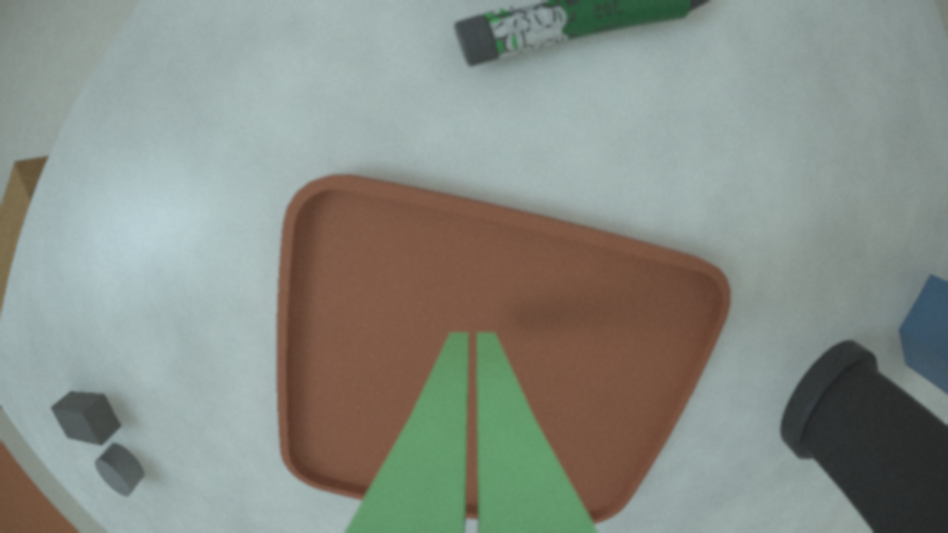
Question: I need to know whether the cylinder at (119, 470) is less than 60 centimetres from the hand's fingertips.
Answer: Yes

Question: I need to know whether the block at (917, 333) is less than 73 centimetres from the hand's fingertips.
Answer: Yes

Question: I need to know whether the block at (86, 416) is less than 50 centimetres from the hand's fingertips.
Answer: Yes

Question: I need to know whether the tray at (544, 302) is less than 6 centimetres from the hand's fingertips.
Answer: Yes

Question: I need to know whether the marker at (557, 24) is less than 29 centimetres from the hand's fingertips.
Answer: Yes

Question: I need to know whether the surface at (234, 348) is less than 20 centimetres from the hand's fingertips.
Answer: Yes

